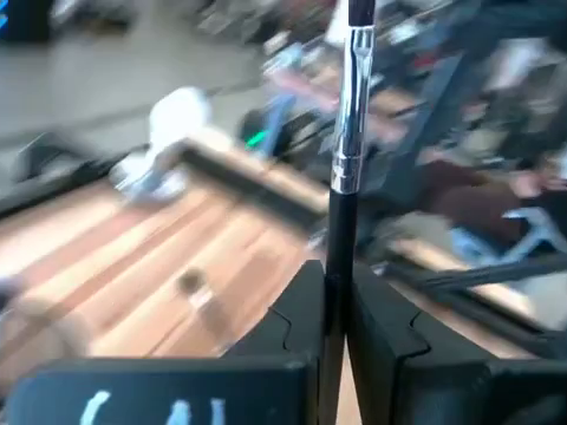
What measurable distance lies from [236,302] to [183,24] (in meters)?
5.476

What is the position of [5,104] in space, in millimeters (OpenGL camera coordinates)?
(-1606, 625, -2288)

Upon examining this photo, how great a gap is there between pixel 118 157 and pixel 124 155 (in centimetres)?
1.1

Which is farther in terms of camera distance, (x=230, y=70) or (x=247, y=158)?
(x=230, y=70)

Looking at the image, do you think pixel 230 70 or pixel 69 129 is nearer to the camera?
pixel 69 129

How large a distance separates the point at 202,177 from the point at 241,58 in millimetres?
4649

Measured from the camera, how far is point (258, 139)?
205.3cm

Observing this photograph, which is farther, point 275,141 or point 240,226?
point 275,141

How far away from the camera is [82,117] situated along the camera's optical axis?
2.470m

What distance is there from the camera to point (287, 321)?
69 mm

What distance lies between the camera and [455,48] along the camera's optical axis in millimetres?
460

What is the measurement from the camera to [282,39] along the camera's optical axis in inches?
190.87

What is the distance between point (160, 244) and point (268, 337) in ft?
1.509

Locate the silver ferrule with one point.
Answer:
[351,130]

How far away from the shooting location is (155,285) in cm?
43.9

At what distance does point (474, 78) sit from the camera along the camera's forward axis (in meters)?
0.466

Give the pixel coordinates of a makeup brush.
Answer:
(350,106)

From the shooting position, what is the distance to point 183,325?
407 mm

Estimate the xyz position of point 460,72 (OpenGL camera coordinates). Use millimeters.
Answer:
(221, 175, -467)
